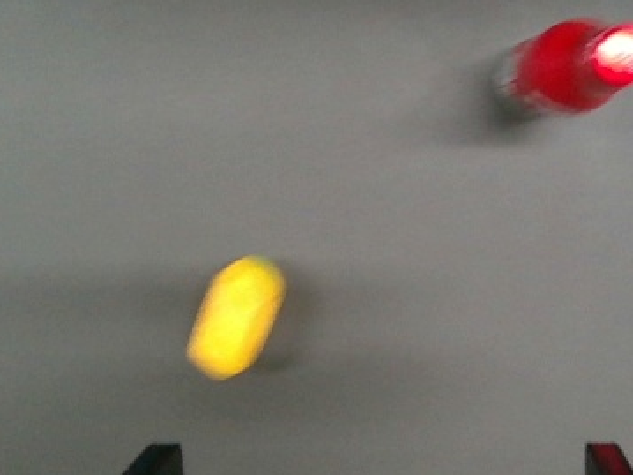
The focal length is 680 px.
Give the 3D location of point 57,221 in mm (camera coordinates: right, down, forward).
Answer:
(-176, -11, 497)

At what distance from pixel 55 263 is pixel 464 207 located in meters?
0.288

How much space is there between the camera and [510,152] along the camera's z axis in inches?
18.38

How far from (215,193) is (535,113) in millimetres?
230

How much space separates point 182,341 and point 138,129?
0.495 ft

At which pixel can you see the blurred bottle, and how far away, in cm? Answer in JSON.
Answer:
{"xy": [573, 64], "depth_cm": 30.6}

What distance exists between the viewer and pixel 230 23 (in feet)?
1.535

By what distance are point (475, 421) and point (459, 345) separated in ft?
0.199

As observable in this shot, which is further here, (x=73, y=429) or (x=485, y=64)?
(x=73, y=429)

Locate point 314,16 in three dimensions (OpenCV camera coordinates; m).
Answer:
(0.000, -0.150, 0.463)

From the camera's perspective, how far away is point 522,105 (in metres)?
0.457

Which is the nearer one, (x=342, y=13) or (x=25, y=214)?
(x=342, y=13)

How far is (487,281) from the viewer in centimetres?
48.3

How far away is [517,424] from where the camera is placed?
498mm

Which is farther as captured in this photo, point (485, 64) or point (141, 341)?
point (141, 341)

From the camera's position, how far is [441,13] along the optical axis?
1.496 ft

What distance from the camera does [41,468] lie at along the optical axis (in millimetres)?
525

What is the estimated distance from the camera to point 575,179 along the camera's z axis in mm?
466
